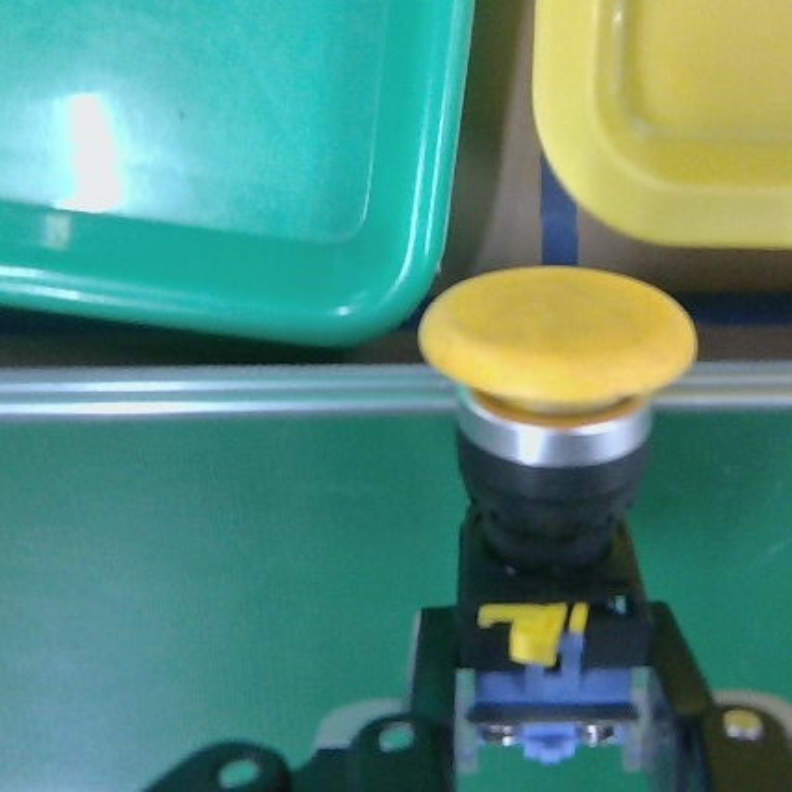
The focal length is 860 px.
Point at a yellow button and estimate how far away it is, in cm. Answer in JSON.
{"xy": [546, 338], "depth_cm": 12.7}
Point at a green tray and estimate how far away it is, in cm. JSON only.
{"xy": [164, 114], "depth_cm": 22.3}
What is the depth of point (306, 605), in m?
0.188
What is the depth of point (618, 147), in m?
0.204
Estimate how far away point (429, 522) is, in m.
0.183
